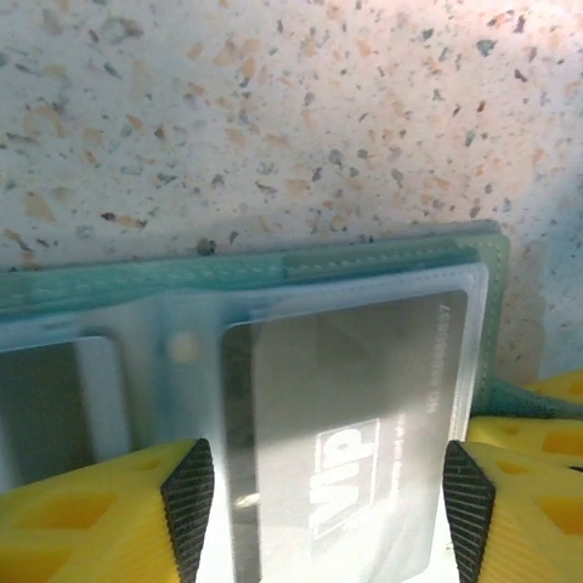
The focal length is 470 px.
Q: how far are the fingertips from the grey card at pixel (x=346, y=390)?
Answer:
~0.015 m
